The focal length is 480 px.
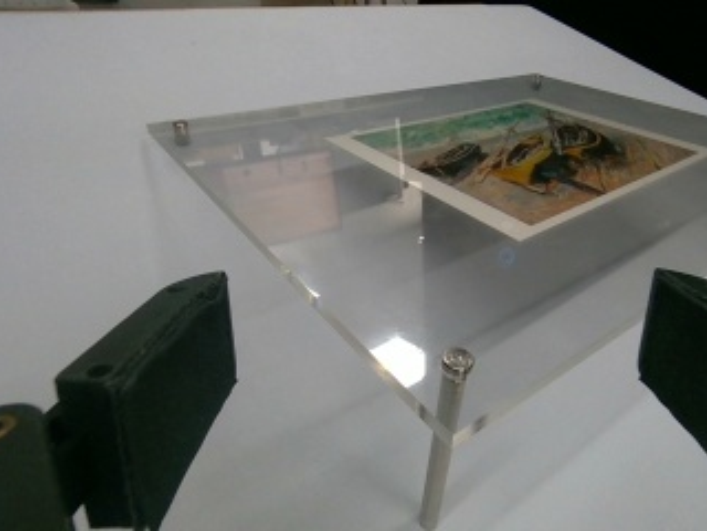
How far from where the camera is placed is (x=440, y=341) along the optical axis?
0.126 meters

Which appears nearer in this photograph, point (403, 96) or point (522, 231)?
point (522, 231)

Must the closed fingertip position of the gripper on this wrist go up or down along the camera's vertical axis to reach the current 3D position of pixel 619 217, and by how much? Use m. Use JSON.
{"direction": "up", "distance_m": 0.025}

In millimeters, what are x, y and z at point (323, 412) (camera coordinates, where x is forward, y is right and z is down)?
(169, -10, 52)

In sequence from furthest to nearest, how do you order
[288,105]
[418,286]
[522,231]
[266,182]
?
[288,105] → [266,182] → [522,231] → [418,286]

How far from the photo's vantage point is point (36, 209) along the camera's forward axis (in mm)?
219

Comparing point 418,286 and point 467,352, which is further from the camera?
point 418,286

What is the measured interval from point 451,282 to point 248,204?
0.307 ft

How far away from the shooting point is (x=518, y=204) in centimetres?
19.4

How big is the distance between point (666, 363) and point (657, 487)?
4.48 inches

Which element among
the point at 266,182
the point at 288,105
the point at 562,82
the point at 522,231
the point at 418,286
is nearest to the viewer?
the point at 418,286

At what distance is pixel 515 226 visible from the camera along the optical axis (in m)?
0.178

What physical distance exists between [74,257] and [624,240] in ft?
0.711

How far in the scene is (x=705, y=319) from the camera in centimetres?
7.5

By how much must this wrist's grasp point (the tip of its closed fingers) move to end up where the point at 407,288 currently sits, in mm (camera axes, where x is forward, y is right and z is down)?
(35, -1, 1)

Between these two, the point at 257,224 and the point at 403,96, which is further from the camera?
the point at 403,96

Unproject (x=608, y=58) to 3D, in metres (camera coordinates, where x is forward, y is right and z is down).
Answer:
(0.511, 0.284, -0.230)

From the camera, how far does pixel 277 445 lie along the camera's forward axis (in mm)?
158

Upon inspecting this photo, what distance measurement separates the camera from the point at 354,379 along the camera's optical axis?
18.0cm

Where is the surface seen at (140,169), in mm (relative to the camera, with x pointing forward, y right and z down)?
(249, -108, -49)

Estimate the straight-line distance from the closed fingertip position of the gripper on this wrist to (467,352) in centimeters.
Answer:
1.8

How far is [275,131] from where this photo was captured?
10.79 inches

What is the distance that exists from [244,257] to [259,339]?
45 mm

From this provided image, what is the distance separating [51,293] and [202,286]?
13.3 centimetres

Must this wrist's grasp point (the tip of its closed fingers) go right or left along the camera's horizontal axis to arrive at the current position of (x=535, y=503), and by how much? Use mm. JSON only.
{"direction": "right", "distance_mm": 43}

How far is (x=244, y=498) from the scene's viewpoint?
145 millimetres

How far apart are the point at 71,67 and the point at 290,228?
23.0 centimetres
